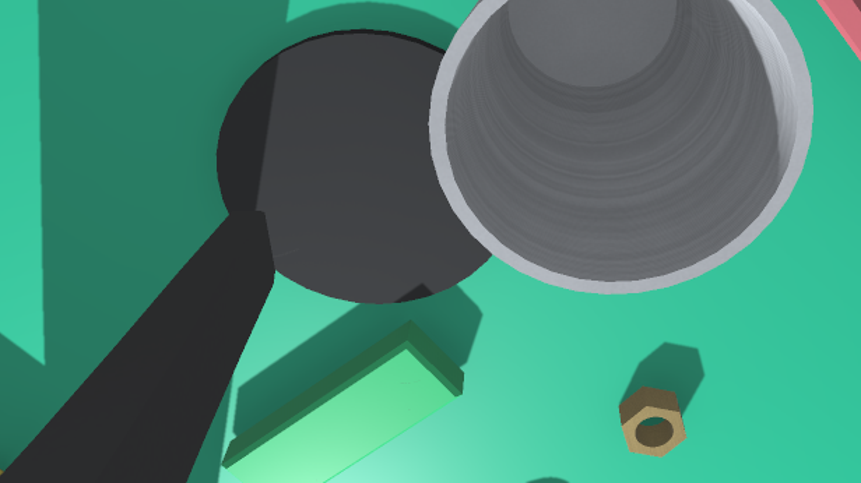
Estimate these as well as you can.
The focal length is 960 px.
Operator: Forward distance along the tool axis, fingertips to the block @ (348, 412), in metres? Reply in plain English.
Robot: The block @ (348, 412) lies ahead of the gripper tips, along the gripper axis, by 0.111 m.
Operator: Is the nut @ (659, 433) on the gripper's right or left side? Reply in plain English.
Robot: To line up with the nut @ (659, 433), the gripper must shift right.
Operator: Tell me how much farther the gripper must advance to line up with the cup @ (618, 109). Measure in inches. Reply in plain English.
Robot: Along the gripper's pointing direction, the cup @ (618, 109) lies ahead of the fingertips by 4.5 in.
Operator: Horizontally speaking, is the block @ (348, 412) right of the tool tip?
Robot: No.
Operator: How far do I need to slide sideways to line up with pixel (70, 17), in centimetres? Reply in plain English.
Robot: Laterally, pixel (70, 17) lies away from the gripper tips by 13.2 cm left.
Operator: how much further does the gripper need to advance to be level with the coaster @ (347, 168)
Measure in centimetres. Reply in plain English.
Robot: The forward distance from the fingertips along the gripper's axis to the coaster @ (347, 168) is 12.4 cm.
